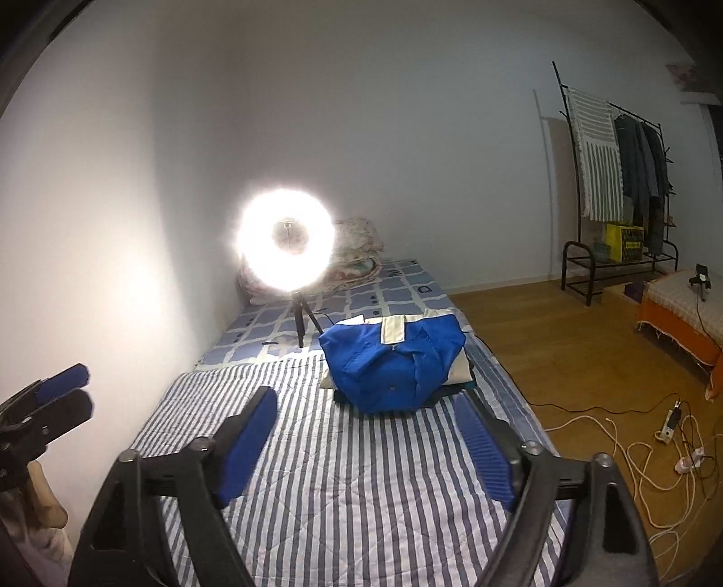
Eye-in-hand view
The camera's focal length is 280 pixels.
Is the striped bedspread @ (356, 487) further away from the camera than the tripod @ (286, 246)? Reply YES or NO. NO
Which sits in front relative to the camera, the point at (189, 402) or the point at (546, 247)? The point at (189, 402), it seems.
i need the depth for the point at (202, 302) Depth: 1.015 meters.
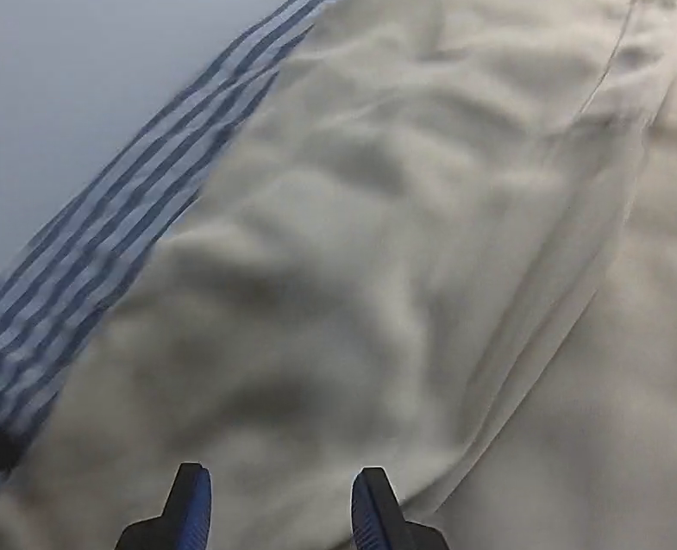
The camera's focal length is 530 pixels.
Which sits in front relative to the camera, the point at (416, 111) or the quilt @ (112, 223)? The point at (416, 111), it seems.
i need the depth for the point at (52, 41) Depth: 0.318 meters.
